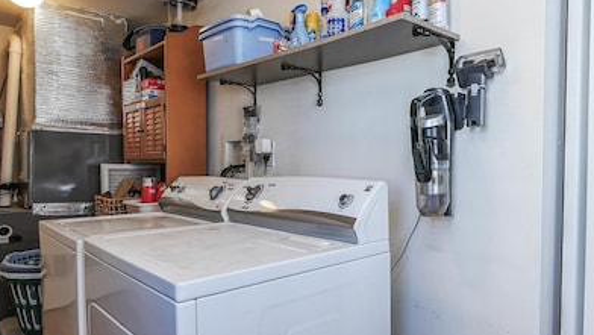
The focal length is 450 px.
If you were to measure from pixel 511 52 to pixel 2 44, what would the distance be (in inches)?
153

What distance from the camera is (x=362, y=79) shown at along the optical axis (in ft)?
6.02

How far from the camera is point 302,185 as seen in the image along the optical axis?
63.6 inches

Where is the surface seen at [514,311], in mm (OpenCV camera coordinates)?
(672, 444, 1288)

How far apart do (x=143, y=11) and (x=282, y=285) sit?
285cm

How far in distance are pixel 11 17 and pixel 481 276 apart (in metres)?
3.76

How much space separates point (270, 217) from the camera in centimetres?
166

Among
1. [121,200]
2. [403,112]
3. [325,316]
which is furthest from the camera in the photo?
[121,200]

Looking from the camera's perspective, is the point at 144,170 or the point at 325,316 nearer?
the point at 325,316

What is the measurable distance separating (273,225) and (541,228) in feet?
2.97

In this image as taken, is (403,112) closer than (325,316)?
No

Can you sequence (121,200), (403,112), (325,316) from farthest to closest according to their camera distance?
1. (121,200)
2. (403,112)
3. (325,316)

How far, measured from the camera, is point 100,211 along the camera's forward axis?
3099mm

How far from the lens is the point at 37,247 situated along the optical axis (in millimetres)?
3114

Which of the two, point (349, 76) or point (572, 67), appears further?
point (349, 76)

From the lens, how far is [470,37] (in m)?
1.45

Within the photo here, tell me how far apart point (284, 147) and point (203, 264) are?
4.03ft

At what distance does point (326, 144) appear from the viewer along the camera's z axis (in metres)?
2.02

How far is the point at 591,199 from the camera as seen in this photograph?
1.19 m

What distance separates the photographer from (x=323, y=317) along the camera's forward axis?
1181mm

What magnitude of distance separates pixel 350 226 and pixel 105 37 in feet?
9.02

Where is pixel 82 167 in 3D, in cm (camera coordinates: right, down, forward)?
(-145, 1, 330)

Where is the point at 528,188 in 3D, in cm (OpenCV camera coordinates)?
(69, 6, 127)
